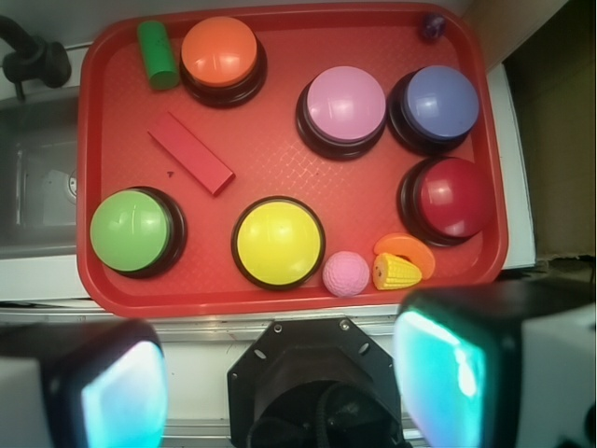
Euclidean the small purple ball near (431, 27)–the toy corn near (395, 271) = 257 millimeters.
distance from camera to the red button near (452, 195) = 277 millimeters.
the red button near (452, 195) → the tray near (280, 297) length = 185 millimeters.
